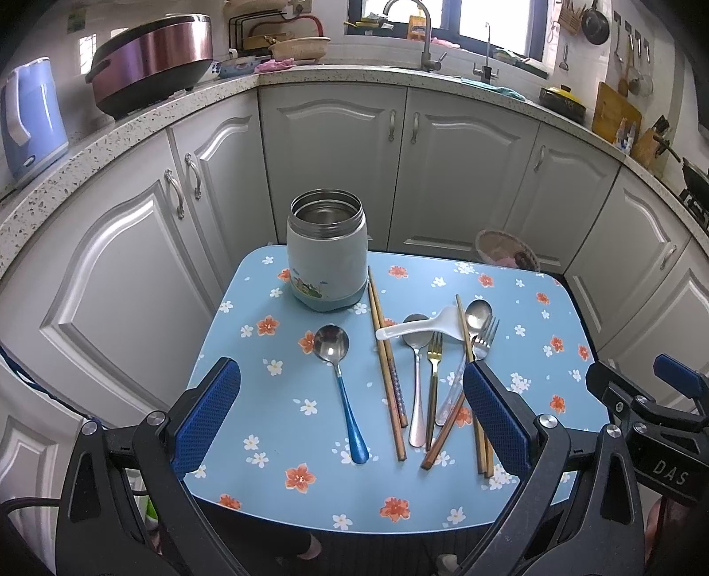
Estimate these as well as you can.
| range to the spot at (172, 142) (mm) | 373 |
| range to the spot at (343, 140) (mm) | 777 |
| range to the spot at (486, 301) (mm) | 379 |
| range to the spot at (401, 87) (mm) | 624 |
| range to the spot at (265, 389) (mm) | 283 |
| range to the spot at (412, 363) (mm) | 311 |
